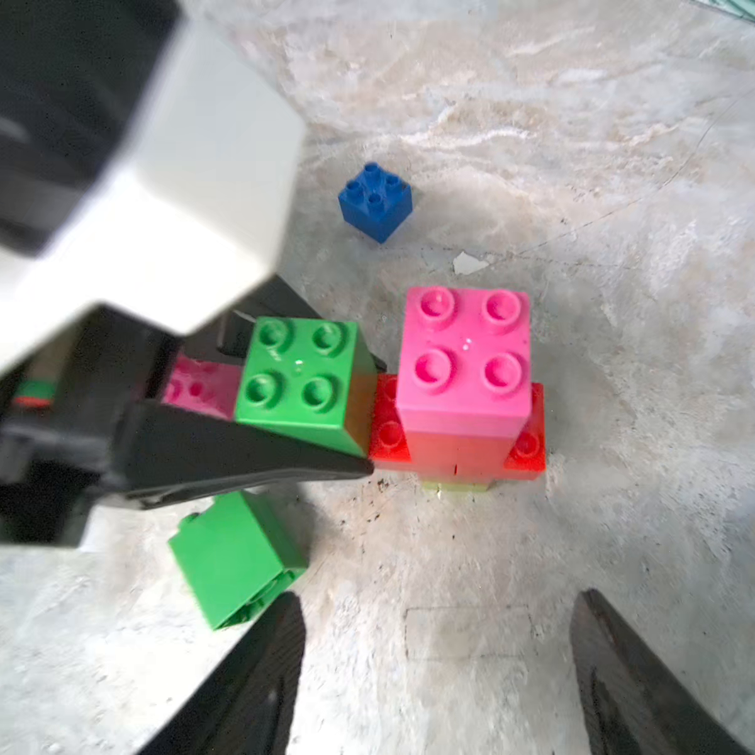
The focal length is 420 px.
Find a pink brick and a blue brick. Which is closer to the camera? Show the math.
Pink brick: pixel (467, 353), depth ≈ 10.9 cm
Blue brick: pixel (375, 199), depth ≈ 24.9 cm
Compare the depths: 10.9 < 24.9
Answer: pink brick
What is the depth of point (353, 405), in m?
0.134
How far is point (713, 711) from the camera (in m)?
0.174
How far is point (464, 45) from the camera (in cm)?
33.6
